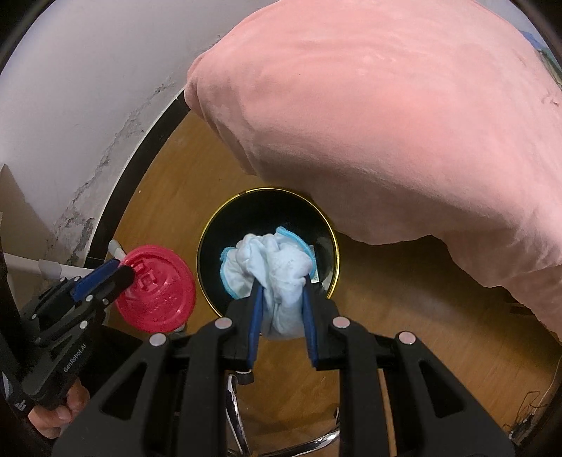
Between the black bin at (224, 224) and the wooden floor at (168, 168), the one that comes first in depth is the black bin.
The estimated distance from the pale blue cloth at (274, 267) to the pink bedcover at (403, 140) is 169 mm.
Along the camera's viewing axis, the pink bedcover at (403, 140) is 169 mm out.
